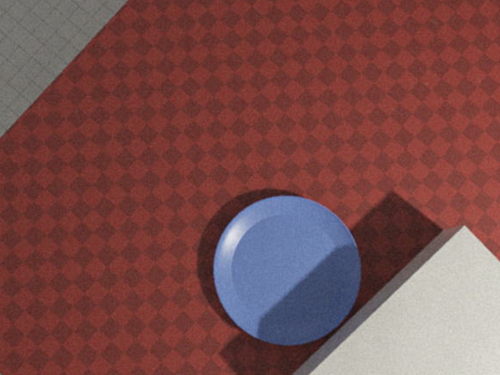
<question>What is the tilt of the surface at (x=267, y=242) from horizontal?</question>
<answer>about 0 deg</answer>
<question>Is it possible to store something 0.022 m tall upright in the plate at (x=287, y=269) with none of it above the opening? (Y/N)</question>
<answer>N</answer>
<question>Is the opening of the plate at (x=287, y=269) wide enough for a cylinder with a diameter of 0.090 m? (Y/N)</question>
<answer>Y</answer>
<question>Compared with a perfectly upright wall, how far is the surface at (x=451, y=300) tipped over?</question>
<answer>about 90 deg</answer>
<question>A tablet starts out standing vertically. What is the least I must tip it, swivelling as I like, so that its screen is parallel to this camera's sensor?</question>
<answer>about 82 deg</answer>
